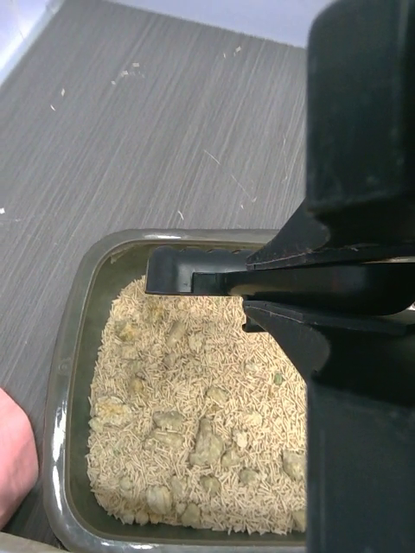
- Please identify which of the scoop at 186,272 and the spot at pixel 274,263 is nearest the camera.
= spot at pixel 274,263
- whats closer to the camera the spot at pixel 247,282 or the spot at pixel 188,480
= spot at pixel 247,282
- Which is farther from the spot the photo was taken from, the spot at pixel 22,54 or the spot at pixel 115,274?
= spot at pixel 22,54
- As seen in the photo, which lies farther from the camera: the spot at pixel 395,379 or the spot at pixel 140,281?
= spot at pixel 140,281
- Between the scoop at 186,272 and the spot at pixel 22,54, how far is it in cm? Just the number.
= 51.7
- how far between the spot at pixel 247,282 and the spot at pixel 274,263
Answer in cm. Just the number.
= 2.9
